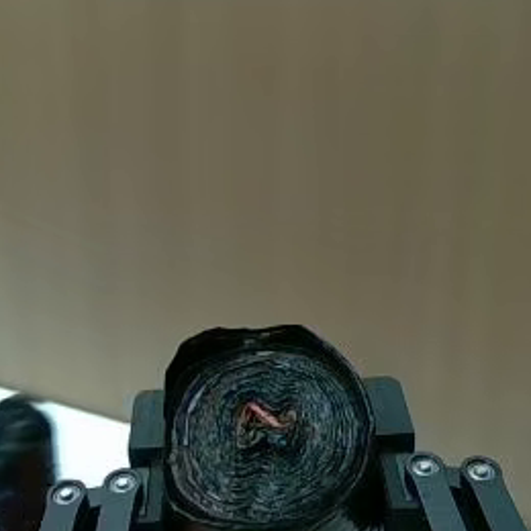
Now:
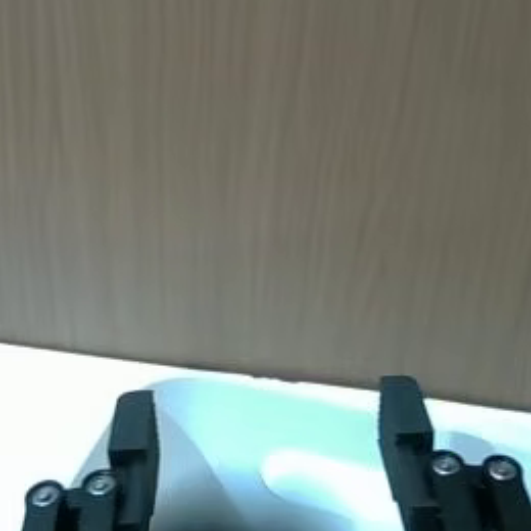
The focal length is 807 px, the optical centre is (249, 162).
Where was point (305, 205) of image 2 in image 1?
out of view
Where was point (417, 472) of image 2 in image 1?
on the gripper
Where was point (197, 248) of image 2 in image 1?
out of view
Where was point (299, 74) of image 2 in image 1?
out of view
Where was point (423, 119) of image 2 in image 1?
out of view
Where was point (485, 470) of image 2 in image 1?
on the gripper
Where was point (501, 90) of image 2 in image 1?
out of view
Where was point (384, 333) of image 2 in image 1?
out of view
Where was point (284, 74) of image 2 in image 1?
out of view
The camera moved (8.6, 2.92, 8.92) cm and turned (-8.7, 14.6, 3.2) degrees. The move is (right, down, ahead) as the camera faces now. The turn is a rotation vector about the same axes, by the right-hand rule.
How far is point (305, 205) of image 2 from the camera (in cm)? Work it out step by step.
In image 1: out of view, so can't triangulate
Depth ≈ 46.0 cm
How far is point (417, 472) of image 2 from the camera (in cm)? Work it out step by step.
In image 1: it moves with the camera, so can't triangulate
Depth ≈ 13.9 cm
